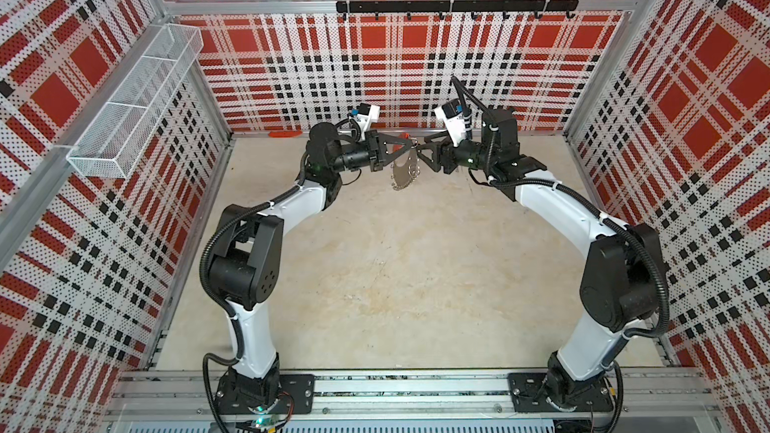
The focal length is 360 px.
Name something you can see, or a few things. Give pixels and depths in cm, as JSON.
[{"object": "white wire mesh basket", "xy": [112, 147], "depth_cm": 69.8}, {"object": "black hook rail", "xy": [539, 6], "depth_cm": 90.5}]
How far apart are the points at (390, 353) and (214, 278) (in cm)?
45.6
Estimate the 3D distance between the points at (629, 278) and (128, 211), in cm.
95.9
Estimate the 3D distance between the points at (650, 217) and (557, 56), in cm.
50.3
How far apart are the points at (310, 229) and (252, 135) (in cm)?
48.0
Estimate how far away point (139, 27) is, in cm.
86.1
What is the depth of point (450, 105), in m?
0.739
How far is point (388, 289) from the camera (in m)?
0.896
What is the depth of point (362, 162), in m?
0.780
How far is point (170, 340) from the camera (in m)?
0.828
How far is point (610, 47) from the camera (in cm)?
102.0
